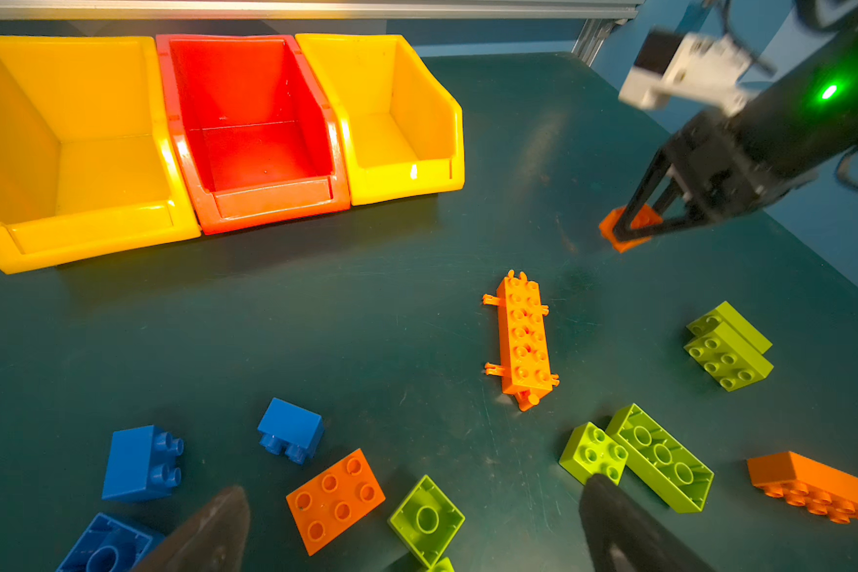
Can you tell me whether the yellow bin at [63, 179] or the hollow-up blue brick at [116, 542] is farther from the gripper's fingertips?
=> The yellow bin.
Quick question: the small blue brick at [292, 428] or the red container at [249, 114], which is closer to the gripper's fingertips?
=> The small blue brick.
